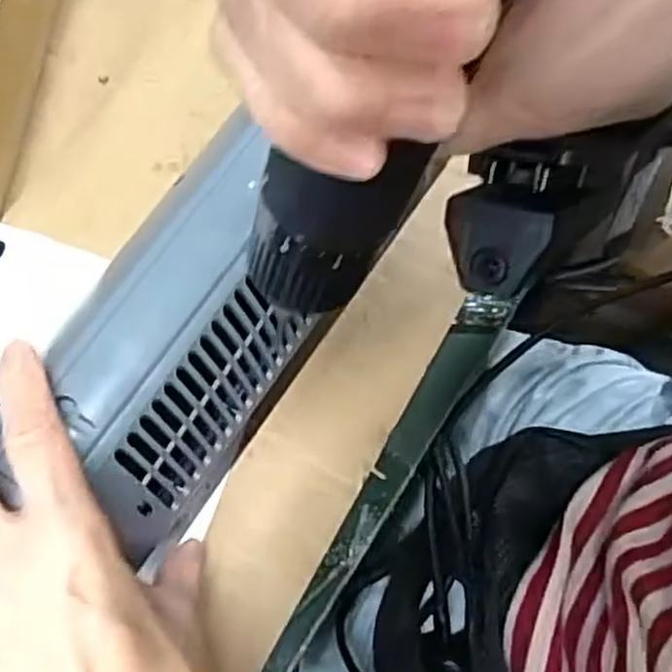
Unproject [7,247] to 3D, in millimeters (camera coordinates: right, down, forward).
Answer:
(-159, -42, 343)

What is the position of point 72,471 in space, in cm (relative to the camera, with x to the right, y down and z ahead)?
(-7.9, 4.0, 21.0)

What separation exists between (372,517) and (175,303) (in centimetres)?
12.9

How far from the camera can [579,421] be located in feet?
1.703

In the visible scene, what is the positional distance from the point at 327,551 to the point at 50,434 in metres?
0.143

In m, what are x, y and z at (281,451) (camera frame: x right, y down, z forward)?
(-0.026, 0.051, 0.322)

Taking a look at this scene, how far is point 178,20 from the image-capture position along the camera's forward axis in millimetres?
405

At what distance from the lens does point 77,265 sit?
1.140ft

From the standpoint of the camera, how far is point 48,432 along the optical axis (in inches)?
8.44

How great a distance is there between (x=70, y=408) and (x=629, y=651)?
25.9 centimetres

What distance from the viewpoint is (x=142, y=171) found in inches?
14.73

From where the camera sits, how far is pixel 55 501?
20.1 centimetres

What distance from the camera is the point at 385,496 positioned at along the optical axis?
325 millimetres

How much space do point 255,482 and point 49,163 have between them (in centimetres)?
19.1

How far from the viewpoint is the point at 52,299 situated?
33.6 centimetres

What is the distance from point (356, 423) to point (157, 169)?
163mm

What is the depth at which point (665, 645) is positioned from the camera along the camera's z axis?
1.000ft
